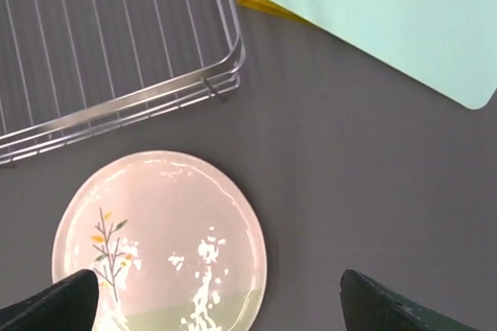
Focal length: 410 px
How far ahead along the tool axis is the green board @ (407,22) from the TCP in inches? 11.0 inches
Please say distance from gripper finger tip until the cream-and-green plate @ (159,263). Report lengths in inches. 9.6 inches
gripper to the green board @ (407,22): go left or go right? Right
